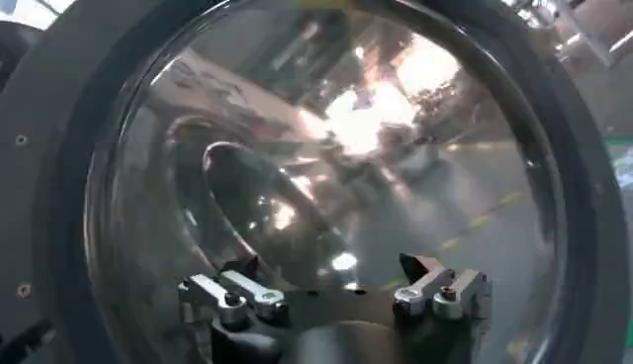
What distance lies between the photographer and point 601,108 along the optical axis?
175.9cm

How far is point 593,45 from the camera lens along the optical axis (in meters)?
2.210

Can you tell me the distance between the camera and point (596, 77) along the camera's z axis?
6.751ft

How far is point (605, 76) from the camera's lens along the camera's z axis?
6.567 ft
